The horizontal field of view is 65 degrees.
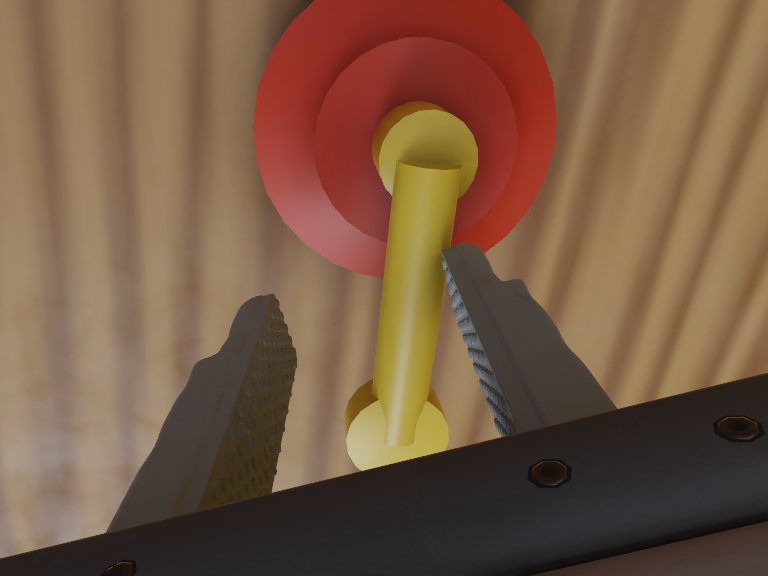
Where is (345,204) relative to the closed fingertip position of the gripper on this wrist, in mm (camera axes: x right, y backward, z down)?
(-8, -19, -34)

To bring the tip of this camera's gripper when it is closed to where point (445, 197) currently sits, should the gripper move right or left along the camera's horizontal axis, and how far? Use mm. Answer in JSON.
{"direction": "right", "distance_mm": 23}

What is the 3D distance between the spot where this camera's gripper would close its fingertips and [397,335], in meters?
0.014

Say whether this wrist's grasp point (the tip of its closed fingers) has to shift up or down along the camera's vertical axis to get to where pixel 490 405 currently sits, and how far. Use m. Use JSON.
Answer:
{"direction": "down", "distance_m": 0.020}

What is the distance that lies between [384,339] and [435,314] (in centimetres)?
1.8

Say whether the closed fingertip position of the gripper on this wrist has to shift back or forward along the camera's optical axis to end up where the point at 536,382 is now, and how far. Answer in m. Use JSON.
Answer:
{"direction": "back", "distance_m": 0.084}

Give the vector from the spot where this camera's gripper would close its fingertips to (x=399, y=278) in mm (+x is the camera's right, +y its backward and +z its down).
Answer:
(10, 1, -8)

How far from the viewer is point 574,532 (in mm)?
58

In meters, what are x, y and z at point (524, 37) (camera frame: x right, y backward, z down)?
(0.048, -0.207, -0.086)

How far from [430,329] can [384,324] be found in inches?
0.58

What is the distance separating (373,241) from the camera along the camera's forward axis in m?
0.224

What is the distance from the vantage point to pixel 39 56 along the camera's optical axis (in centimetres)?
23.5

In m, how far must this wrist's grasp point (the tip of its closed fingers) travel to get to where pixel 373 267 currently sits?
0.050

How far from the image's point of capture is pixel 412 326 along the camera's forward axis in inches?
7.43

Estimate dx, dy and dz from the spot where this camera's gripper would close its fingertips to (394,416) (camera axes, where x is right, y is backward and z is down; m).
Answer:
(0.009, -0.016, 0.037)

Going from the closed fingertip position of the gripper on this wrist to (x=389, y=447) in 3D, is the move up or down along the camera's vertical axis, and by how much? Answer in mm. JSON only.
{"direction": "down", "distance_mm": 49}

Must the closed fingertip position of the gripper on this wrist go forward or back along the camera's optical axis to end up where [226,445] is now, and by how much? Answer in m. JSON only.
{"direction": "back", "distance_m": 0.072}

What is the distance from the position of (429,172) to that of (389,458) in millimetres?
100

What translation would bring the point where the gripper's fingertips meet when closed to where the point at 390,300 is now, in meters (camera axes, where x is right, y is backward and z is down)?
(0.007, -0.003, -0.002)

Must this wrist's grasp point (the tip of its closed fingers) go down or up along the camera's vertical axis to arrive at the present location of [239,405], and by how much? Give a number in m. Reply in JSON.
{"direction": "down", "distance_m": 0.019}
